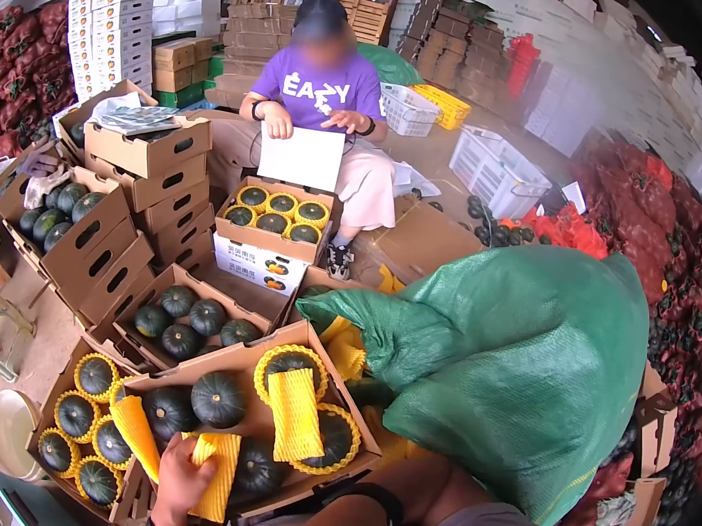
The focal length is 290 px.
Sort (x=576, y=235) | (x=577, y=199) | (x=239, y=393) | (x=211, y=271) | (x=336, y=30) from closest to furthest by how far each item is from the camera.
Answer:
(x=239, y=393) → (x=336, y=30) → (x=211, y=271) → (x=576, y=235) → (x=577, y=199)

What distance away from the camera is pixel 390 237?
1191 millimetres

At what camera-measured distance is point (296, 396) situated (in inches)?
15.67

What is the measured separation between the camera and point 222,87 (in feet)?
4.156

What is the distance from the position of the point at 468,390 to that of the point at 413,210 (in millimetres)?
1121

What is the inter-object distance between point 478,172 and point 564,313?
5.122 ft

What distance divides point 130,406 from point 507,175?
1817 millimetres

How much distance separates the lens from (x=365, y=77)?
829 millimetres

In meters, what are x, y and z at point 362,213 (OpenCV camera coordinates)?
(0.040, -0.166, 0.965)

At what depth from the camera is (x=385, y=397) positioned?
547 millimetres

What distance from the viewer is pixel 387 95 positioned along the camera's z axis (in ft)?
6.512

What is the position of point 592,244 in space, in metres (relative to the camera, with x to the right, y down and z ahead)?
(1.648, -0.103, 1.441)

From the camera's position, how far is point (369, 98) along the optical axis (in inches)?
34.66

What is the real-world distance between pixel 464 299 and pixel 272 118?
2.288 feet

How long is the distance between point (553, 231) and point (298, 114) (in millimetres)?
1758

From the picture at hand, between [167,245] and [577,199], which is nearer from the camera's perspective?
[167,245]

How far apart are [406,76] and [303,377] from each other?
105.57 inches

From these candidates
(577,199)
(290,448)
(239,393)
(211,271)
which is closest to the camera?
(290,448)

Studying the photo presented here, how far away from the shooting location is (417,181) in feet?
5.247

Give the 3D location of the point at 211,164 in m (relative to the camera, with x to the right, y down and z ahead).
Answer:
(-0.534, -0.378, 0.974)

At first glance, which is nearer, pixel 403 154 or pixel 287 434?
pixel 287 434

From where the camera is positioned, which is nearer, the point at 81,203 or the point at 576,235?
the point at 81,203

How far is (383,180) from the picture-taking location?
0.868m
